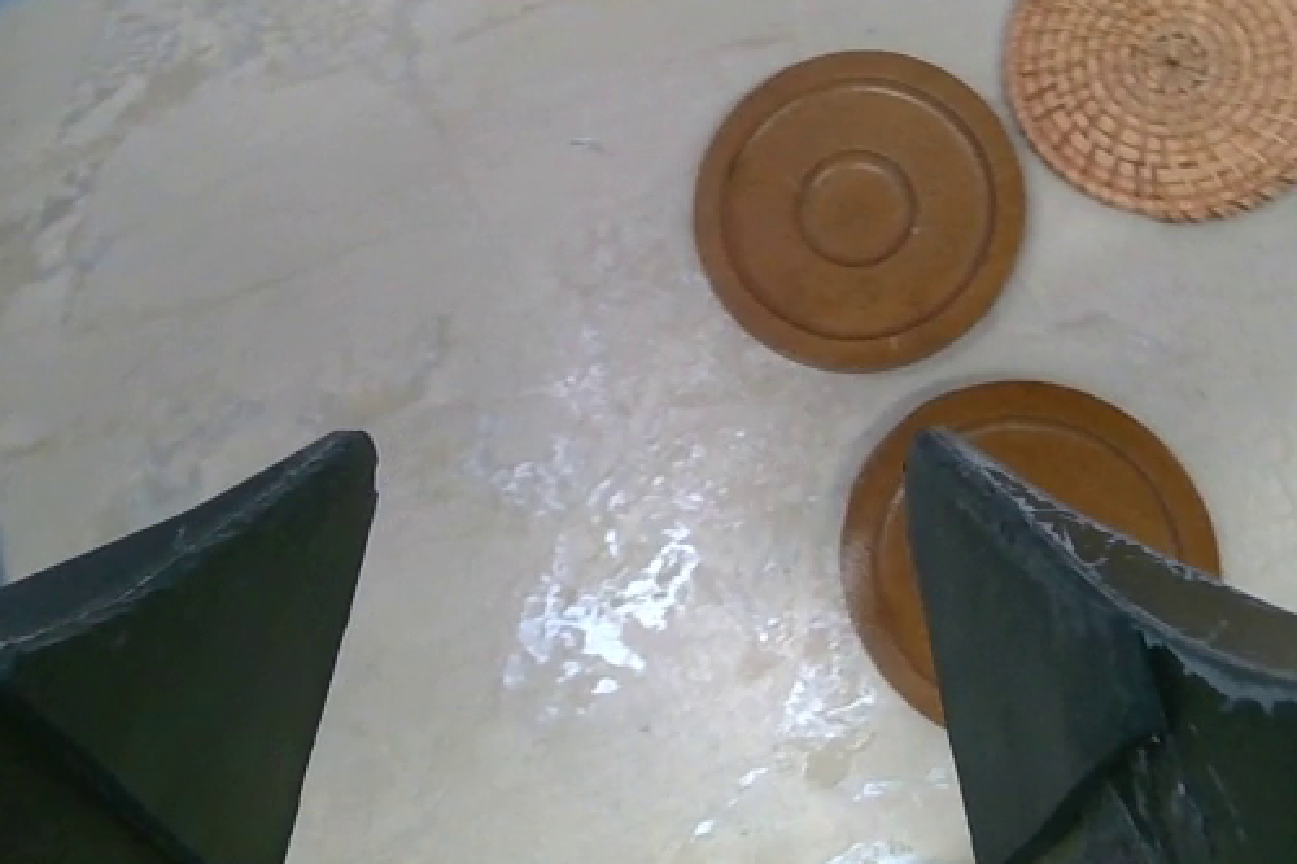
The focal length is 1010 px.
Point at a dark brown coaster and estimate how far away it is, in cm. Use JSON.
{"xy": [862, 190], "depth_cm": 34.0}
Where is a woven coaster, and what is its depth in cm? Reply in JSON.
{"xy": [1184, 42], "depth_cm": 32.7}
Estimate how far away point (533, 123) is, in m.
0.381
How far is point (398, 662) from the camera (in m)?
0.350
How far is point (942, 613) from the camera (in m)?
0.127
